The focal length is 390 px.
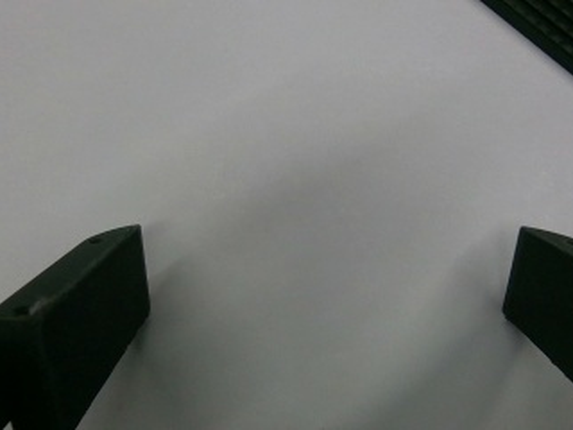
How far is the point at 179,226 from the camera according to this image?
0.110m

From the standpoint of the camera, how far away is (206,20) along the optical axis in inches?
5.23

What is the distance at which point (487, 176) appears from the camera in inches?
4.41

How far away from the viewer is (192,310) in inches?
4.04

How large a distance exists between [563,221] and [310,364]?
0.081 metres

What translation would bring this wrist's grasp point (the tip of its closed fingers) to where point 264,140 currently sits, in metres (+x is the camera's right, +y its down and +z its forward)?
(-0.018, -0.030, 0.004)

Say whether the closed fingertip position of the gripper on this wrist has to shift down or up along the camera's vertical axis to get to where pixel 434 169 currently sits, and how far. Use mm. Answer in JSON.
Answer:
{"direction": "up", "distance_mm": 21}

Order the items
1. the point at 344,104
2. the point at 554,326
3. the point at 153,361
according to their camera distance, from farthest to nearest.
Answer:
1. the point at 344,104
2. the point at 153,361
3. the point at 554,326

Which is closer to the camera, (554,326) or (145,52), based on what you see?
(554,326)

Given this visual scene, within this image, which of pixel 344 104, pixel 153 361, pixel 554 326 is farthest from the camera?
pixel 344 104

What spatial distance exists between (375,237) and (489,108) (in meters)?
0.056

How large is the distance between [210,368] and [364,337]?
0.040 metres

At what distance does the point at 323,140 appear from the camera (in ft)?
0.383

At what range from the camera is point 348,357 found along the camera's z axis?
0.322 feet

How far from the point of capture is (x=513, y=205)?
0.358 ft

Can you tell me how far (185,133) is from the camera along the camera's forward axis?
11.9 cm

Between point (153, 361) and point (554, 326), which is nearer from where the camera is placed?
point (554, 326)

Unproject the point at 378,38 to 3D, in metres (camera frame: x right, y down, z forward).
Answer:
(0.031, -0.059, 0.129)

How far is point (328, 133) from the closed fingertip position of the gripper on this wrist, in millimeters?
33

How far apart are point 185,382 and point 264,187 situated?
56mm

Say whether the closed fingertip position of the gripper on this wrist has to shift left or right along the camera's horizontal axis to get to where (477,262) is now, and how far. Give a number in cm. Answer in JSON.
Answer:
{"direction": "right", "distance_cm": 4.0}

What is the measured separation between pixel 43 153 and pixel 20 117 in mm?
16

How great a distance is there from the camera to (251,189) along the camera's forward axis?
0.112 m

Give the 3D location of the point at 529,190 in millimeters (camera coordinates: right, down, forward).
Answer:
(70, -7, 110)

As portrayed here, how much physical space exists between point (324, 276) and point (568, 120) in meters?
0.090

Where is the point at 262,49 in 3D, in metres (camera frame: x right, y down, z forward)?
(-0.008, -0.055, 0.128)
